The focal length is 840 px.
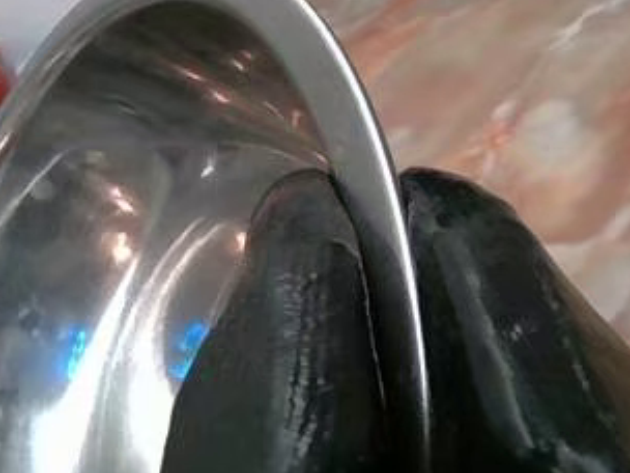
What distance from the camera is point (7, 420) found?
19.2 cm

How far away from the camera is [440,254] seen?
0.075 metres

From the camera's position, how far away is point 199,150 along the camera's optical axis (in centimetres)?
17.1

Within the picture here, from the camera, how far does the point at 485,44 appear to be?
1.518 feet

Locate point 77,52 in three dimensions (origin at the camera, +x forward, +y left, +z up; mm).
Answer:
(161, 47, 36)

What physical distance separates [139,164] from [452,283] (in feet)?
0.397

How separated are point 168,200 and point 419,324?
0.116 metres

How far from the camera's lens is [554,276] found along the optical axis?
0.237ft

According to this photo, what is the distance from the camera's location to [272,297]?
70 mm

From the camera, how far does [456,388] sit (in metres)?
0.067

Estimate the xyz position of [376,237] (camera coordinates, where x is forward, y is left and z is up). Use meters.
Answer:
(0.080, -0.006, 0.000)

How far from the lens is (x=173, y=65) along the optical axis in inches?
6.07

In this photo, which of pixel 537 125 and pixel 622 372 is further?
pixel 537 125

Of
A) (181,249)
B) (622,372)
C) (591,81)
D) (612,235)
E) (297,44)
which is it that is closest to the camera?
(622,372)

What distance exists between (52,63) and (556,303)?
0.429ft

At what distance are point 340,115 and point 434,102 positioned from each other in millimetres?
368

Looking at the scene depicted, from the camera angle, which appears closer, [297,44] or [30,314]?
[297,44]
